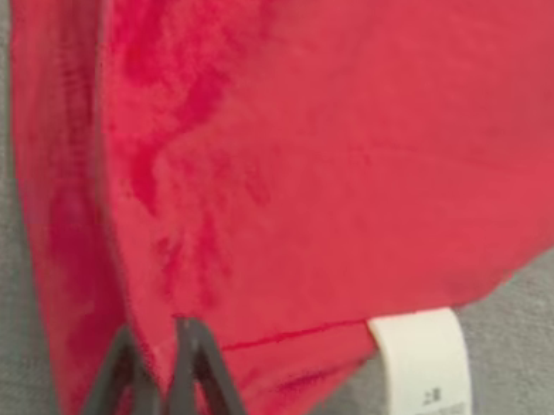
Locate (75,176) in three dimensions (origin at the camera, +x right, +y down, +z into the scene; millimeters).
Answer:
(-38, -6, 129)

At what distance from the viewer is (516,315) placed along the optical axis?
8.30 inches

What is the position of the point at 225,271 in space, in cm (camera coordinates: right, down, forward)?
(-1.0, 1.3, 13.6)

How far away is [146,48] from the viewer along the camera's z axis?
157 millimetres

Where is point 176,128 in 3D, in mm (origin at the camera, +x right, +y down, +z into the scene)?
(-21, -17, 151)

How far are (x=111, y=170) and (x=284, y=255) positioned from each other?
0.131 feet

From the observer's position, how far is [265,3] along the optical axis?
0.17 metres

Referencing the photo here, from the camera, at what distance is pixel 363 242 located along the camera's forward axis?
0.16m

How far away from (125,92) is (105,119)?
0.59 inches

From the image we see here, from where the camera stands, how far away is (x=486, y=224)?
18.8 cm

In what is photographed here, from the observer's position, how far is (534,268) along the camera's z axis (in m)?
0.23

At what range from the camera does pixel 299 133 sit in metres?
0.16

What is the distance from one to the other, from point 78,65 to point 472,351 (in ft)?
0.40

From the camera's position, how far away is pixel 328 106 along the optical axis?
0.563ft

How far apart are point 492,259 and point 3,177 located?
0.12m

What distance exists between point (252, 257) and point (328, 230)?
22mm

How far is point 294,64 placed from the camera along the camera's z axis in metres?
0.17
